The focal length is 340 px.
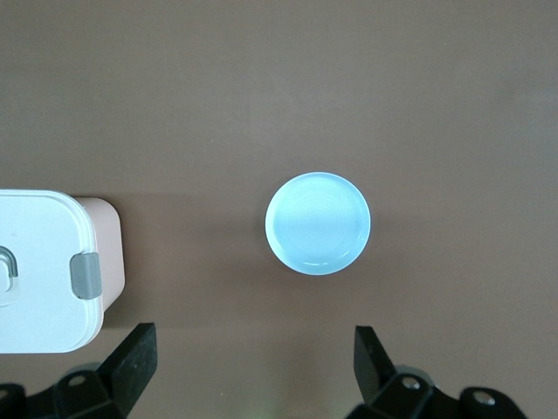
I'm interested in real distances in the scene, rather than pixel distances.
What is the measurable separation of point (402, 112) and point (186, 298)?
0.52 m

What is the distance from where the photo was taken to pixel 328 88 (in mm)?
575

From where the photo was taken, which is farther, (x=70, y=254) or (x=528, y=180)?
(x=528, y=180)

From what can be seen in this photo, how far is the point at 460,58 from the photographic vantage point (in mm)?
563

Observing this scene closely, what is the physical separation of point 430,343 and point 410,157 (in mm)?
358

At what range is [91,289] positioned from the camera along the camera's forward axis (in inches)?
18.51

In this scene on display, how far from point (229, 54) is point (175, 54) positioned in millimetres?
90

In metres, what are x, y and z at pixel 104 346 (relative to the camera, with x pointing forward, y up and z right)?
(0.655, -0.267, -0.341)

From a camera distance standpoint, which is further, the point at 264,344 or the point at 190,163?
the point at 264,344

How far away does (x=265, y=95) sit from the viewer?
579 mm

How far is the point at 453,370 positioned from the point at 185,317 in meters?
0.53

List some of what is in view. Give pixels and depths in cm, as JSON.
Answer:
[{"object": "blue dish", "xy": [318, 223], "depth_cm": 60.5}]

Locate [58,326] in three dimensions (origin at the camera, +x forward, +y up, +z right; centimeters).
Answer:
(48.2, -16.8, -31.8)

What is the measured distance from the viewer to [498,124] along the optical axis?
57.9cm

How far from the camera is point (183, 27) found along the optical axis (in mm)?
564

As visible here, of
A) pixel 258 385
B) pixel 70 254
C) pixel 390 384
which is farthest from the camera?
pixel 258 385

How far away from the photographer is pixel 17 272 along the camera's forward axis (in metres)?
0.47

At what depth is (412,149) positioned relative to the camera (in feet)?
1.93
